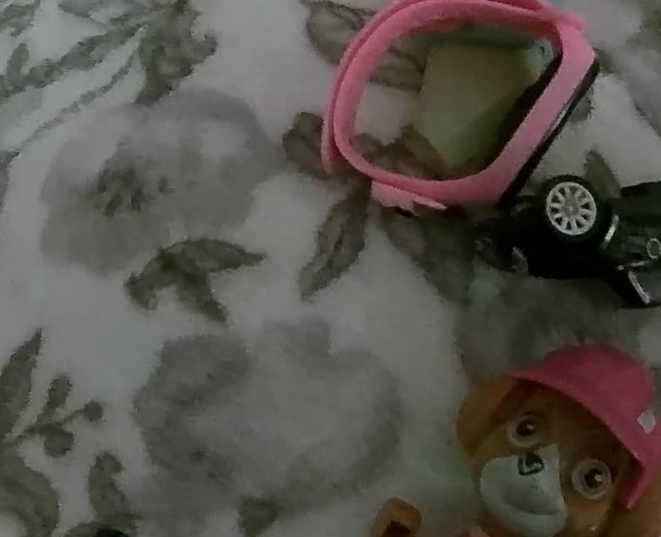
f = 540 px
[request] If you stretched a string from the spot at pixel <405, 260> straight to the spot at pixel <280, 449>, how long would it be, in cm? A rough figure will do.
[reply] 5
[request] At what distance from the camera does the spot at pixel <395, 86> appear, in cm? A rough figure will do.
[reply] 14
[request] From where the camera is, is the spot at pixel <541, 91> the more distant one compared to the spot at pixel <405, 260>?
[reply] No.
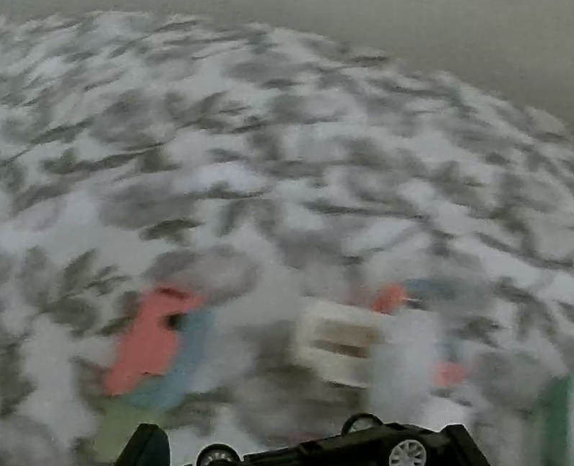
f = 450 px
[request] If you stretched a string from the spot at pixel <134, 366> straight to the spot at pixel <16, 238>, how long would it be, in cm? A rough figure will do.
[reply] 14
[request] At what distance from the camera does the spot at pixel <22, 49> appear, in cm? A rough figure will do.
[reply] 43
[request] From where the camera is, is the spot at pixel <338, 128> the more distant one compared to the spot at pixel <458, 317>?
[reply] Yes.
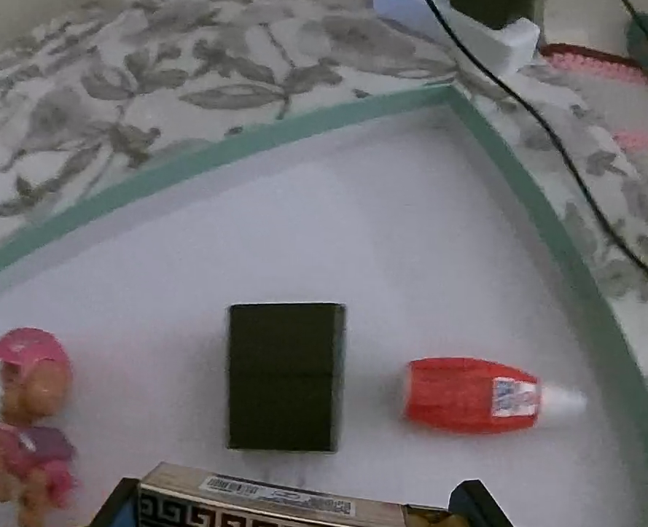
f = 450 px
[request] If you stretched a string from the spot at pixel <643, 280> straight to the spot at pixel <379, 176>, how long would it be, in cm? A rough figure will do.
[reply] 15
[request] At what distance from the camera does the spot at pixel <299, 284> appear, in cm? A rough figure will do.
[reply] 19
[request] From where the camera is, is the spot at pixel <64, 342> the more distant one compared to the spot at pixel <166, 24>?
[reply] No.
